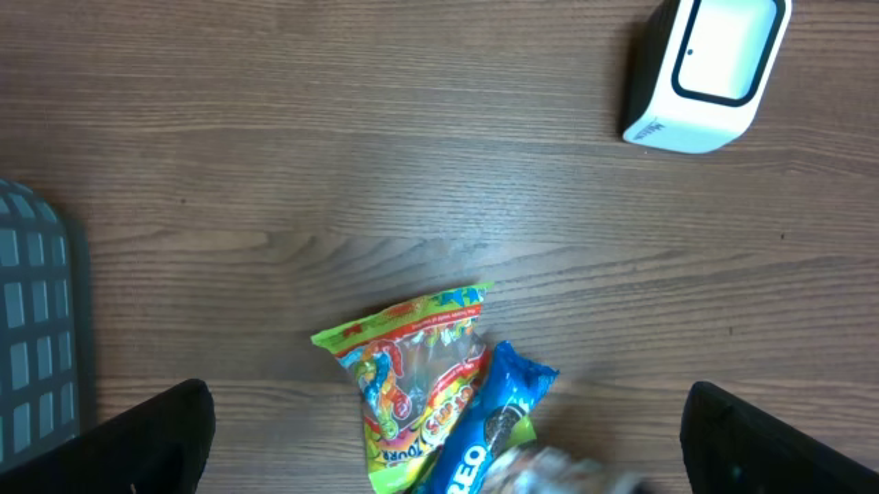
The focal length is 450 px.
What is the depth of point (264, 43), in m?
0.380
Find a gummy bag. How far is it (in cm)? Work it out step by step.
Location: (409, 351)
Opposite edges: (398, 305), (445, 437)
Apparent size = √((445 - 398)² + (437 - 305)²) = 140 px
Physical size ≈ 11.1 cm
Distance = focal length · physical size / apparent size = 450 · 11.1 / 140 = 35.7 cm
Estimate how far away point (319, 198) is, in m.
0.380
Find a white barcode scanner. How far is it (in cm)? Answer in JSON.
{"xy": [712, 39], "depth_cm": 33.9}
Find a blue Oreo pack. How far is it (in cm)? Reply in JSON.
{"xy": [514, 390], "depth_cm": 33.7}
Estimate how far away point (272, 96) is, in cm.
37.9
